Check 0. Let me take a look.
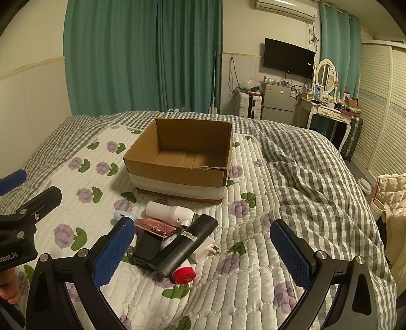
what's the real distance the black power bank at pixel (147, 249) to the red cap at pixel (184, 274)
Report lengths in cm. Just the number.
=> 7.4
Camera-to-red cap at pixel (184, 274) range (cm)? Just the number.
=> 20.6
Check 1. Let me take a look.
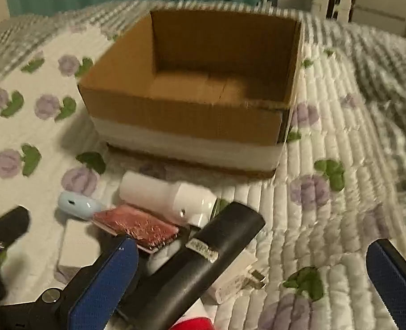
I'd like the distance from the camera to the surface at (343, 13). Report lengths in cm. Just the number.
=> 141.7
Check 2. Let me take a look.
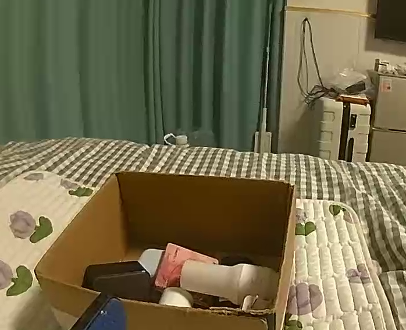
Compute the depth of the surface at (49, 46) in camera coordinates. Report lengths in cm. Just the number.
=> 141.4
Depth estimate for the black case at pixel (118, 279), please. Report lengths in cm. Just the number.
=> 35.6
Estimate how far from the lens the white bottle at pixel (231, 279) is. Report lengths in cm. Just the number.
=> 35.1
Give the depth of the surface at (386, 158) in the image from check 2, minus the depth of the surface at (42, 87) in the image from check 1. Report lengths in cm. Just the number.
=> 142.4
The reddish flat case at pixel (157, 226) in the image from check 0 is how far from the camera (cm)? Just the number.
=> 27.5
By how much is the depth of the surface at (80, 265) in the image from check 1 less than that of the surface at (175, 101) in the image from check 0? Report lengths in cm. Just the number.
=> 211.1
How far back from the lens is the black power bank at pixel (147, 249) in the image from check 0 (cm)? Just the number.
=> 23.0
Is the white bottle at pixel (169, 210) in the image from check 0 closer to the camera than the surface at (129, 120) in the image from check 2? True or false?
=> true
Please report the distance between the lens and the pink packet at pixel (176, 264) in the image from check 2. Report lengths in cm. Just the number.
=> 40.3
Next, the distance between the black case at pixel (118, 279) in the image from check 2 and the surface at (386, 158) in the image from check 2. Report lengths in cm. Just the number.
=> 180.2
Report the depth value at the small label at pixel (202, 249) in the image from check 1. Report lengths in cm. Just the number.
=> 21.4
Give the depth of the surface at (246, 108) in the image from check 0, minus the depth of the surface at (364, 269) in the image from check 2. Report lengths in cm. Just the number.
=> 141.1
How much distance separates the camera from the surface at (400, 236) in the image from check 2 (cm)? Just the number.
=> 38.2
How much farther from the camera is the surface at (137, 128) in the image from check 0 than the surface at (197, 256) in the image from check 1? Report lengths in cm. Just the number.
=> 41.5
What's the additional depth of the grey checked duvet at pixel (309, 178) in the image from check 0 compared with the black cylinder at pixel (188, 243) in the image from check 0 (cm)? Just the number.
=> 5.8
